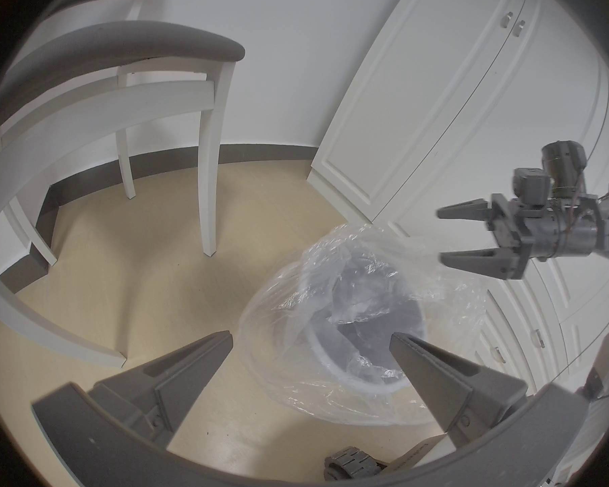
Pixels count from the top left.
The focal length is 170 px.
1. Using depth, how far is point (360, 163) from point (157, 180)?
773 mm
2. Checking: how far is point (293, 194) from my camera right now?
749 mm
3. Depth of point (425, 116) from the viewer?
404 mm
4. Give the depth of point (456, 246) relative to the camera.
463 mm
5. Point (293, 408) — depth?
274 mm
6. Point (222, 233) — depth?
488 mm
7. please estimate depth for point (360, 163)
628 mm
